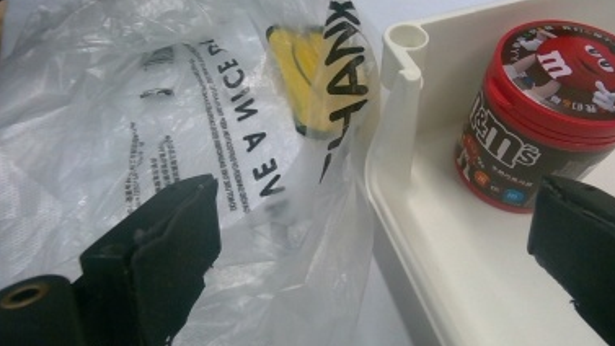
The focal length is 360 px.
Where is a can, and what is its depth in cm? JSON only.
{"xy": [568, 95], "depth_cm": 13.5}
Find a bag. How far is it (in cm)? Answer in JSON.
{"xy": [180, 75], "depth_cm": 23.9}
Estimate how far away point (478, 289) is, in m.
0.168
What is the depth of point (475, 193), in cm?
19.4
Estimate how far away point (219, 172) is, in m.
0.205
